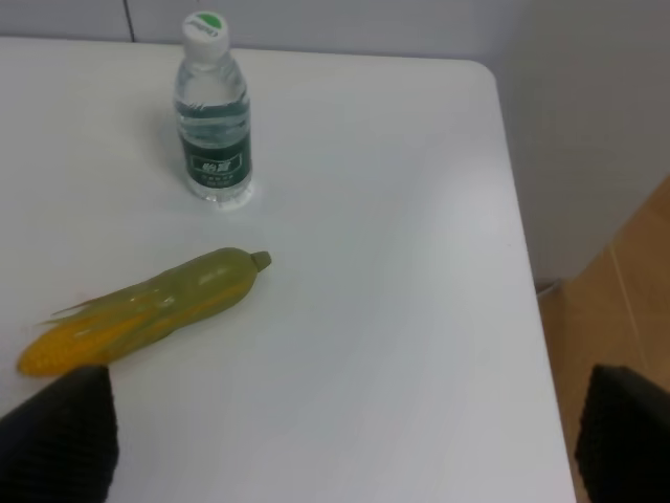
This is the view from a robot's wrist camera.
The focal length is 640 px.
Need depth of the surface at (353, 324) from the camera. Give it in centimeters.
53.5cm
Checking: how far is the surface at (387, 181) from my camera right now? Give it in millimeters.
617mm
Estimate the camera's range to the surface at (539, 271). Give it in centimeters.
132.0cm
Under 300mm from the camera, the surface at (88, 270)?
No
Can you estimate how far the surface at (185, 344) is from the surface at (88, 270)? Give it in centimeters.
10.6cm
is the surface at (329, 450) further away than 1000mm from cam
No
